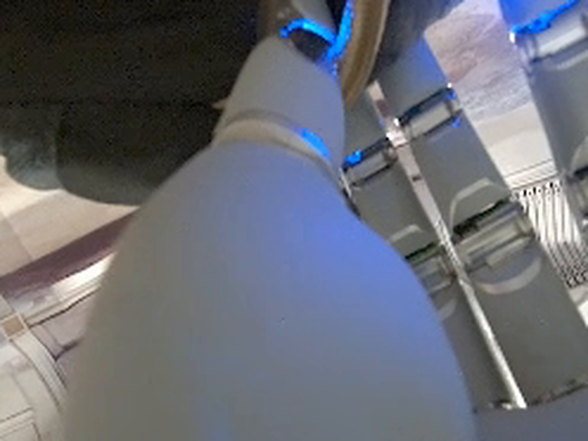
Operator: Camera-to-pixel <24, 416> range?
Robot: around 724 mm
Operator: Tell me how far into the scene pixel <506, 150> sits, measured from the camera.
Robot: around 771 mm
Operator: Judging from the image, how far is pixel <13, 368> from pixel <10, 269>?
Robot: around 129 mm
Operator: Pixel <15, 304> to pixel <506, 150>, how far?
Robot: around 700 mm
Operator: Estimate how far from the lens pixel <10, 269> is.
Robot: around 686 mm
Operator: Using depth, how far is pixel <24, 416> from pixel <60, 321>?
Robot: around 132 mm
